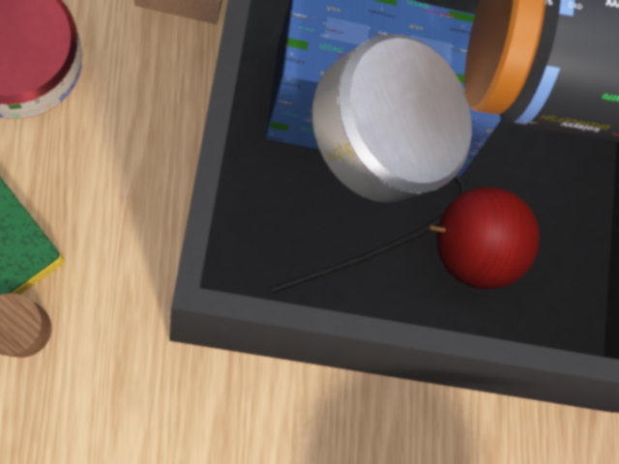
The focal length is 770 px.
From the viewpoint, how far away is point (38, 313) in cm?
43.0

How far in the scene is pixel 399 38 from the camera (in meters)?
0.399

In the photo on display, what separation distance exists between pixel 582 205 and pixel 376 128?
23.3 cm

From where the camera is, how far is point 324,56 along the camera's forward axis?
446 mm

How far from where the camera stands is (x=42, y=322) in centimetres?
43.3

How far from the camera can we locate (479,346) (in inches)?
11.29

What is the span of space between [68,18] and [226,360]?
0.236 meters

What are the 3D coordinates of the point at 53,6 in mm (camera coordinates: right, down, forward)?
(-160, -141, 473)

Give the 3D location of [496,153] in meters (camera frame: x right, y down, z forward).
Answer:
(0.132, -0.056, 0.544)

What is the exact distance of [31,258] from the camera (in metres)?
0.449

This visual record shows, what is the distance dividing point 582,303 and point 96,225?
1.090ft

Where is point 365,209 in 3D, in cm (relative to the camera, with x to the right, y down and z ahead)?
(3.7, -1.5, 51.8)

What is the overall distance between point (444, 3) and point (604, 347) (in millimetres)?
268

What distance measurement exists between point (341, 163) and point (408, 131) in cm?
3.8

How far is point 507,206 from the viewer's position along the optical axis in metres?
0.469

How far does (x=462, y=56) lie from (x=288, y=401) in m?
0.241

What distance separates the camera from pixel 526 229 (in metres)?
0.468

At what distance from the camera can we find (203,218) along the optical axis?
0.909 feet
